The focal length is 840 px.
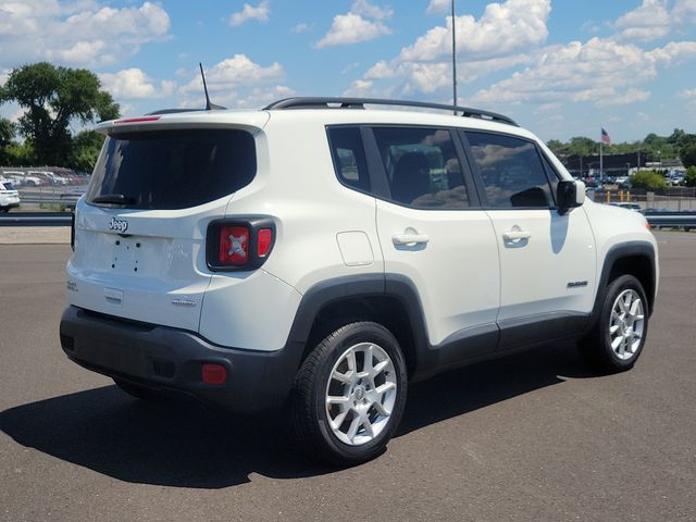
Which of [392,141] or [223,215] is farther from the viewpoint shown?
[392,141]

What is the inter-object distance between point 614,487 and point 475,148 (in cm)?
228

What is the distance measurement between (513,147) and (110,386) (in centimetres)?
335

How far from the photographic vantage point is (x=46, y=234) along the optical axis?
21.4 metres

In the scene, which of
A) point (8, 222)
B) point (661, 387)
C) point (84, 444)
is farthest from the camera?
point (8, 222)

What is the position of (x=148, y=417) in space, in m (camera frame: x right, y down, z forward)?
(-1.28, 1.00, 5.41)

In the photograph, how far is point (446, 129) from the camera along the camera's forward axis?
207 inches

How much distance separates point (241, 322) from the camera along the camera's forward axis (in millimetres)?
4031

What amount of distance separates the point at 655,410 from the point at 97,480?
11.5 feet

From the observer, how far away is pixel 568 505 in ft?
12.9

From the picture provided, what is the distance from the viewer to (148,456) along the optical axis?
4652mm

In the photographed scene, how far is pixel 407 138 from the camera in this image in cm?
500

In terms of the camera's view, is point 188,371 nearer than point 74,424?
Yes

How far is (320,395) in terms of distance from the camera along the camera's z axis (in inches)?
167

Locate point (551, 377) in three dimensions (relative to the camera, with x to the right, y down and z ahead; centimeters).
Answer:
(156, 90, 646)

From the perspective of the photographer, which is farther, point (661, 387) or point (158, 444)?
point (661, 387)

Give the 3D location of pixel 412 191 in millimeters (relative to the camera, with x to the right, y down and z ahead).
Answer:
(375, -400, 4887)

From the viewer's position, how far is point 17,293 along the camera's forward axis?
427 inches

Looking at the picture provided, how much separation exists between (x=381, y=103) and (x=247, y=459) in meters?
2.21

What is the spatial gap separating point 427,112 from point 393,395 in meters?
1.87

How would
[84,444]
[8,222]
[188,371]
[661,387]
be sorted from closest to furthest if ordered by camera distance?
[188,371], [84,444], [661,387], [8,222]

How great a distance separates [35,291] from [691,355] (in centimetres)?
796

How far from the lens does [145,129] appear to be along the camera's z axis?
4578mm
